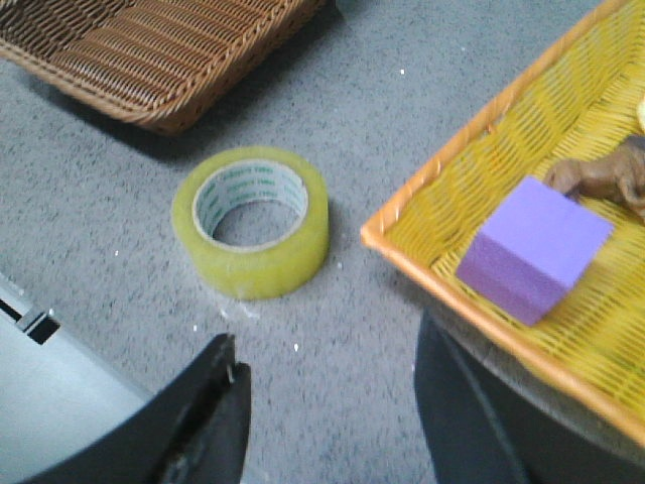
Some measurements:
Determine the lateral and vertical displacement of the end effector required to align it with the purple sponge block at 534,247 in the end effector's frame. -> Move 0.122 m right and 0.041 m down.
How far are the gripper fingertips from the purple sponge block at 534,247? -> 0.215 m from the fingertips.
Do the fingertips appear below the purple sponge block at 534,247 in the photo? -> Yes.
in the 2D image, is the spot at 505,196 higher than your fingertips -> Yes.
